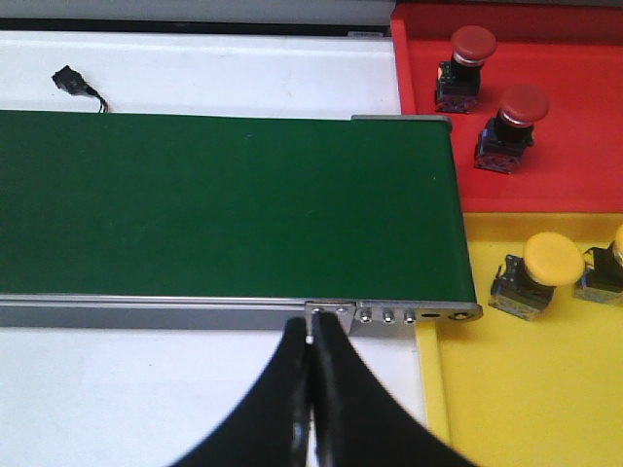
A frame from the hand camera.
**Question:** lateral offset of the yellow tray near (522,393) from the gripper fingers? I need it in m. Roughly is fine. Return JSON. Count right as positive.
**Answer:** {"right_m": 0.15}

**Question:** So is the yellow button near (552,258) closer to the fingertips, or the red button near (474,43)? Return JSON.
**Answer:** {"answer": "yellow button"}

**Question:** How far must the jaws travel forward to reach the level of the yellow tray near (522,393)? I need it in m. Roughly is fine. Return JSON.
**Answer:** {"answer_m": 0.17}

